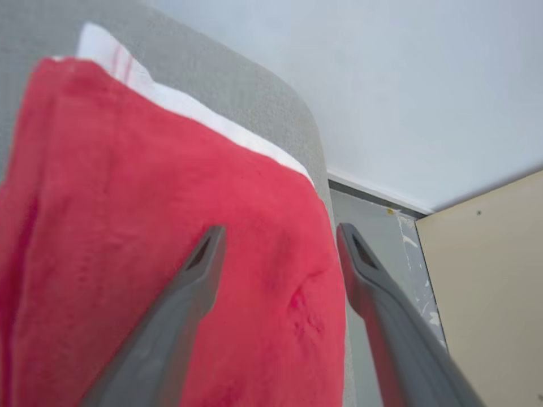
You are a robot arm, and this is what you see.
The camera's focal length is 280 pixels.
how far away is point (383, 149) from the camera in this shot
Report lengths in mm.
Around 633 millimeters
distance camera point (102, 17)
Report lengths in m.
Around 0.234 meters
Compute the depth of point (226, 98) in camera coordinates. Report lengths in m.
Around 0.274 meters
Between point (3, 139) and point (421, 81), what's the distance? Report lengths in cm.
Around 56.1 centimeters
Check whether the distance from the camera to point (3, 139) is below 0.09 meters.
Nope
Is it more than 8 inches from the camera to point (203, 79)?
Yep
